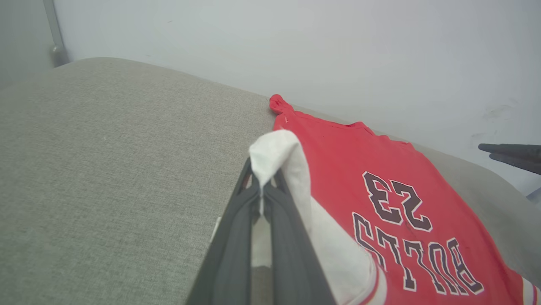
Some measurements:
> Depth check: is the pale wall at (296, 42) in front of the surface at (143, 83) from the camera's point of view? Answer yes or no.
no
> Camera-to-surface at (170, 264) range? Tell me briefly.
It's roughly 16.2 cm from the lens.
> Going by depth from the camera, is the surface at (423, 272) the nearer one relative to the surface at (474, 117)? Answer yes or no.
yes
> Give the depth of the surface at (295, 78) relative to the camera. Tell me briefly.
Estimated at 62.5 cm.
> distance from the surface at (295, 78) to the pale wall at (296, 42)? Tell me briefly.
Around 10.1 cm, point to point.
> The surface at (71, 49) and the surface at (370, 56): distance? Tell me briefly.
My estimate is 90.9 cm.
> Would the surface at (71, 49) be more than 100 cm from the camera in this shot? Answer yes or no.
no
